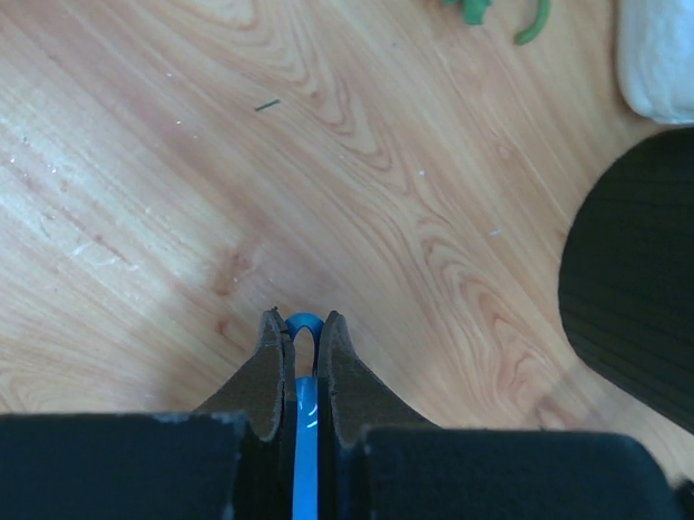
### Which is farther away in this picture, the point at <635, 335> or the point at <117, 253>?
The point at <635, 335>

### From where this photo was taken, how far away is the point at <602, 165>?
12.6 inches

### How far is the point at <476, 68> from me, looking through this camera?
10.8 inches

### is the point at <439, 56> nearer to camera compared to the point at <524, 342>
Yes

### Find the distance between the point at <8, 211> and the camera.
8.2 inches

